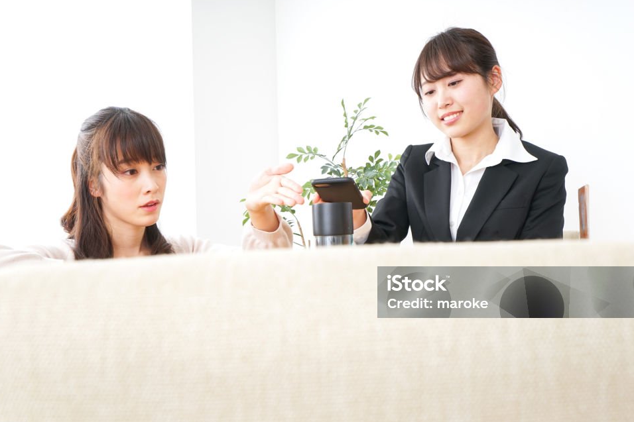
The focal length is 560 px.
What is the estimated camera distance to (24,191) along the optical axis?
3.06m

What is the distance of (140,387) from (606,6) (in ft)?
11.8

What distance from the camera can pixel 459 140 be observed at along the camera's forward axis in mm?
1772

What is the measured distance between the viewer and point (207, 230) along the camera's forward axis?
3.98 m

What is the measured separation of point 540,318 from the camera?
0.30 meters

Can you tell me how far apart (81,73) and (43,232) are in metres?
0.98

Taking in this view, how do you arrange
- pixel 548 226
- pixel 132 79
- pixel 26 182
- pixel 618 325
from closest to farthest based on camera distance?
pixel 618 325 → pixel 548 226 → pixel 26 182 → pixel 132 79

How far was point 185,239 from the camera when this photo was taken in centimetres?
165

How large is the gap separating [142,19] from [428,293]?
3.85 metres

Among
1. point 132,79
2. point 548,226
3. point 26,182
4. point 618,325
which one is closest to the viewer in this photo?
point 618,325

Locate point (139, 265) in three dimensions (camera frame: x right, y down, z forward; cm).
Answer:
(-10, 3, 32)

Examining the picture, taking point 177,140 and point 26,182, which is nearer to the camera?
point 26,182

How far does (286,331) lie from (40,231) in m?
3.20

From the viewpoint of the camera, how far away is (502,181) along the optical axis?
65.0 inches

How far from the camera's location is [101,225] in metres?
1.43

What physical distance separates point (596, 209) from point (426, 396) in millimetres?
3286

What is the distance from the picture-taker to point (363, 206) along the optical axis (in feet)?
3.87

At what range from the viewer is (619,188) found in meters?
3.17

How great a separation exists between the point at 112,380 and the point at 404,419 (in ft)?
0.54

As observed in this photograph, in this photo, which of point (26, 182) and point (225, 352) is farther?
point (26, 182)

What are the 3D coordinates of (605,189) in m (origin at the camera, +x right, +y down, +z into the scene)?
(1.62, -0.12, 3.20)

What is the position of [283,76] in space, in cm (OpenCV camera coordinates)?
(-27, -110, 461)

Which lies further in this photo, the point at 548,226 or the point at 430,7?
the point at 430,7
